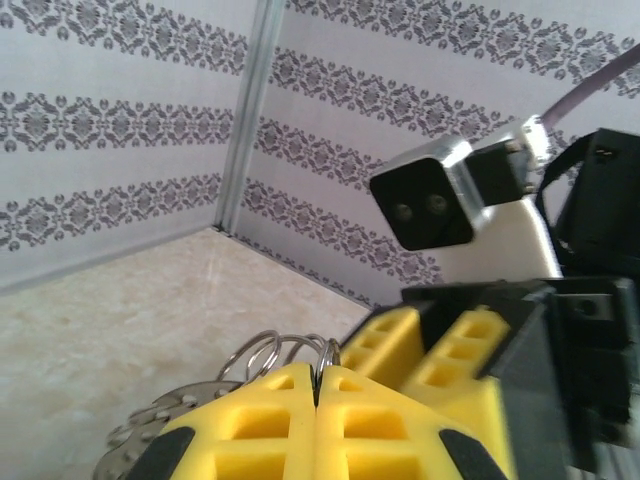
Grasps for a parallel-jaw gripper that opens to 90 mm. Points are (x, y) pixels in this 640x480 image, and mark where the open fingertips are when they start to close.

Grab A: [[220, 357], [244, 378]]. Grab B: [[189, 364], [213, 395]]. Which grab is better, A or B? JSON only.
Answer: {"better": "A", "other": "misses"}

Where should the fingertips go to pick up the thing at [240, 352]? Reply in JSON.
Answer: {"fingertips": [[228, 354], [249, 368]]}

